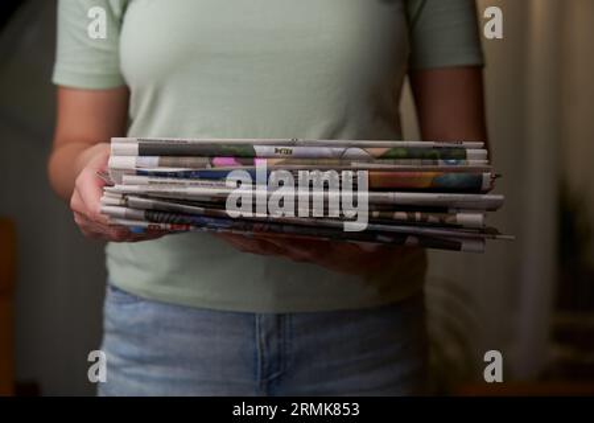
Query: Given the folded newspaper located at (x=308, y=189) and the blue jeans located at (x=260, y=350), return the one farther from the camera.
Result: the blue jeans
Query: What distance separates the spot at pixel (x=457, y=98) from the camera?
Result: That's 1191mm.
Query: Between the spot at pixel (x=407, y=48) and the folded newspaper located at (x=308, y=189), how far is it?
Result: Just about 297mm.
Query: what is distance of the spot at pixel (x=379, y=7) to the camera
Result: That's 1123mm.
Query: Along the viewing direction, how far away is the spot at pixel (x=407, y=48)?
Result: I'd say 1153mm.
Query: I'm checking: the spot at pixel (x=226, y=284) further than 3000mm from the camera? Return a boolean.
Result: false
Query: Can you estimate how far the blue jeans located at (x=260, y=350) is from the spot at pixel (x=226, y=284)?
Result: Around 85mm, point to point.
